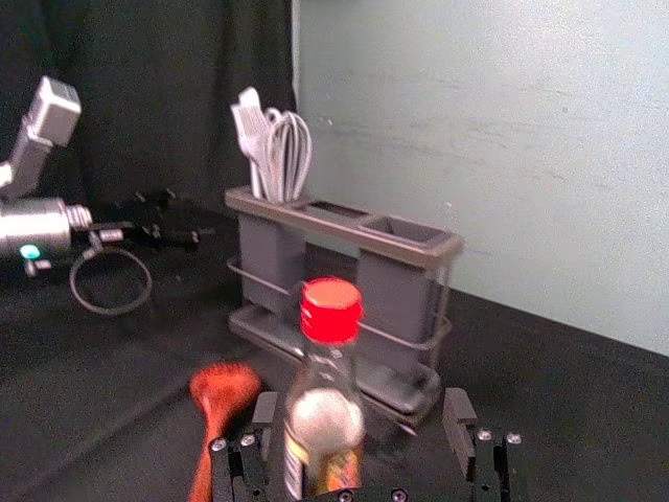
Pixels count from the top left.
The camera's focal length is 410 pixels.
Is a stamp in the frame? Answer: no
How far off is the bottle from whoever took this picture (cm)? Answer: ~21.9 cm
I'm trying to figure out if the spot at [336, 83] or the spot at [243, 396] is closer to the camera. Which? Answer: the spot at [243, 396]
